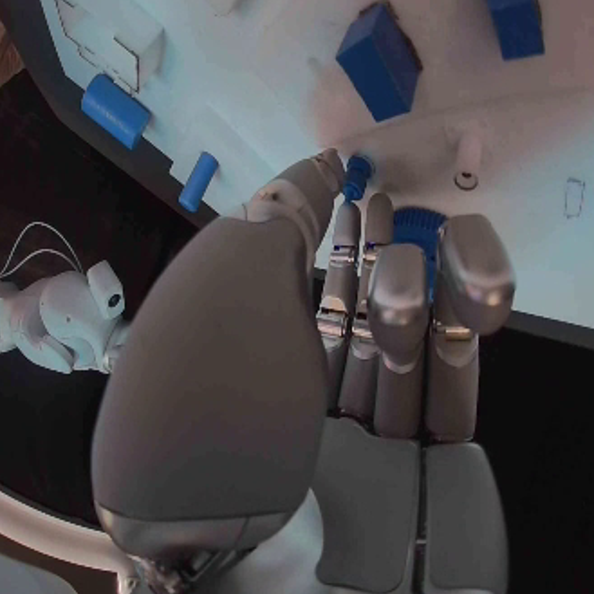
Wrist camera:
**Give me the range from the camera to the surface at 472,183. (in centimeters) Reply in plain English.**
The range from the camera to the surface at 472,183 is 7.1 centimeters.

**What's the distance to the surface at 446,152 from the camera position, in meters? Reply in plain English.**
The surface at 446,152 has a depth from the camera of 0.083 meters.

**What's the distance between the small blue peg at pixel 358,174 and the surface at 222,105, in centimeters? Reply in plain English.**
The small blue peg at pixel 358,174 and the surface at 222,105 sit about 8.8 centimeters from each other.

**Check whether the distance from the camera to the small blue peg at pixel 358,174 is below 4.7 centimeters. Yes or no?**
no

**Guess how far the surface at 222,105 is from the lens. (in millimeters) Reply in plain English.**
The surface at 222,105 appears at a camera distance of 125 millimeters.

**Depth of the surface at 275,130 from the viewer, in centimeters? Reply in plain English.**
From the lens, the surface at 275,130 is about 12.6 centimeters away.

